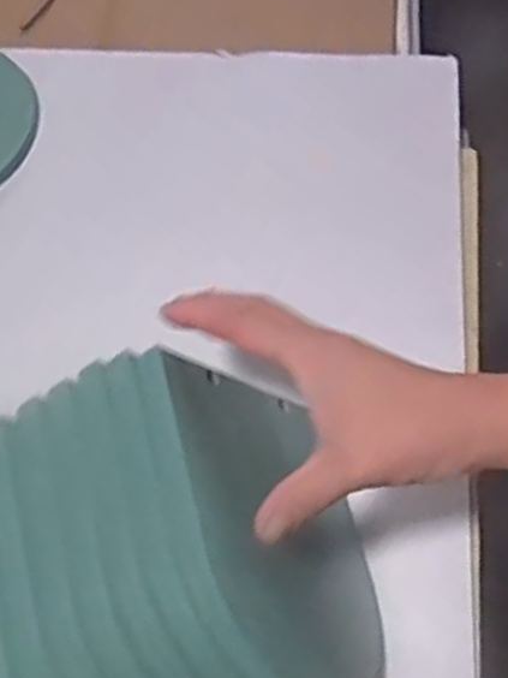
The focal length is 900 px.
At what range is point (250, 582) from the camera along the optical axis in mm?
392

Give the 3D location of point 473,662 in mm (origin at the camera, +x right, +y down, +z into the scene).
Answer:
(117, 172, 461)

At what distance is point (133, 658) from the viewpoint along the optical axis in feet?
1.188

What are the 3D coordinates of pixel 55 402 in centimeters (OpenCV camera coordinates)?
(-9.1, 3.0, 41.4)

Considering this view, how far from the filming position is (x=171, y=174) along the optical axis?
69.7 centimetres

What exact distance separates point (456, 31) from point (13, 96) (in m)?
1.594

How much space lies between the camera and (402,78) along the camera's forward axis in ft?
2.279

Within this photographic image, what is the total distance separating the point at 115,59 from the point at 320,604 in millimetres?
440

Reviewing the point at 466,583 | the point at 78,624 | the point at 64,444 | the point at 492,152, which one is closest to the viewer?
the point at 78,624

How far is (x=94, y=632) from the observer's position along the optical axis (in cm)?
36.4

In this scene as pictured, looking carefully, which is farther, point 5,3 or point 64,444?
point 5,3

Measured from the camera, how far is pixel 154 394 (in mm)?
413

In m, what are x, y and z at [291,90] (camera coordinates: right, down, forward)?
(0.028, -0.185, 0.709)

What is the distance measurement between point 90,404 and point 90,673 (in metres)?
0.120

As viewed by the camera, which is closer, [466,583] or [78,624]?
[78,624]

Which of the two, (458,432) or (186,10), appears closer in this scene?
(458,432)

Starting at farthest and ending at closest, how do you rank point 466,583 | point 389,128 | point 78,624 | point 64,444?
1. point 389,128
2. point 466,583
3. point 64,444
4. point 78,624

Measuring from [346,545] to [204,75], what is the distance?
392 millimetres

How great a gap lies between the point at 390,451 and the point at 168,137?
15.48 inches

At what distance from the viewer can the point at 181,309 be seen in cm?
42.5

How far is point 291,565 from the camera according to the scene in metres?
0.424

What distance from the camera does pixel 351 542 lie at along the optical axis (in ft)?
1.556

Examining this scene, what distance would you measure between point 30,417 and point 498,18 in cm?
191.0
